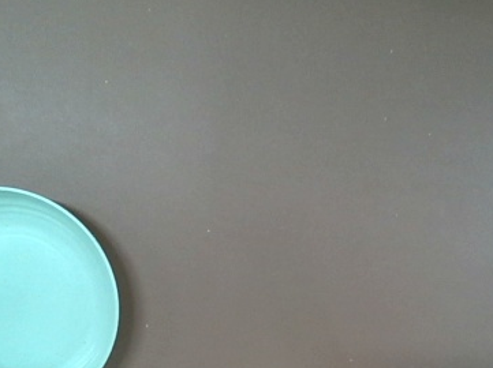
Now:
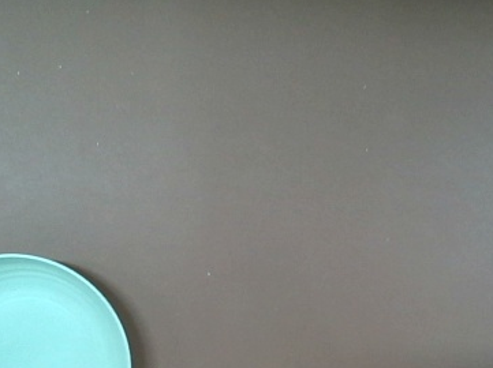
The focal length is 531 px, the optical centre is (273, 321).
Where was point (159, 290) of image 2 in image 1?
[155, 242]
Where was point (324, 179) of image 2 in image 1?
[338, 144]
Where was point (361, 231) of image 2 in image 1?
[370, 202]
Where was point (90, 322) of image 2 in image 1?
[82, 267]
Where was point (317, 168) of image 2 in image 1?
[332, 132]
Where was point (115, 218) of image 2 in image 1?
[117, 162]
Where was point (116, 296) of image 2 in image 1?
[111, 243]
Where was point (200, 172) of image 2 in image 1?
[210, 123]
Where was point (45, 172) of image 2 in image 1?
[49, 106]
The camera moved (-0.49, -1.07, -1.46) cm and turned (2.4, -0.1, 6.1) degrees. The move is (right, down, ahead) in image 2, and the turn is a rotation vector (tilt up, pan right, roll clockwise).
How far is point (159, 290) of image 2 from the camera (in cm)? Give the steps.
Match in image 1: (155, 242)
Lens distortion: small
Without the rotation = (155, 242) rotated by (-2.4, 0.1, -6.1) degrees = (150, 277)
Parallax in y = 277 - 290 = -13 px
Pixels from centre = 277 - 321 = -44 px
Depth = (focal length * move down - pixels from centre * move ahead) / parallax = (531 * (-1.07) - (-44) * (-1.46)) / (-13) = (-568.17 - 64.24) / (-13) = -632.41 / (-13) = 48.6 cm
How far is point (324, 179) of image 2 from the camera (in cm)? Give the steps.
Match in image 1: (338, 144)
Lens distortion: small
Without the rotation = (338, 144) rotated by (-2.4, 0.1, -6.1) degrees = (320, 162)
Parallax in y = 162 - 179 = -17 px
Pixels from centre = 162 - 321 = -159 px
Depth = (focal length * move down - pixels from centre * move ahead) / parallax = (531 * (-1.07) - (-159) * (-1.46)) / (-17) = (-568.17 - 232.14) / (-17) = -800.31 / (-17) = 47.1 cm
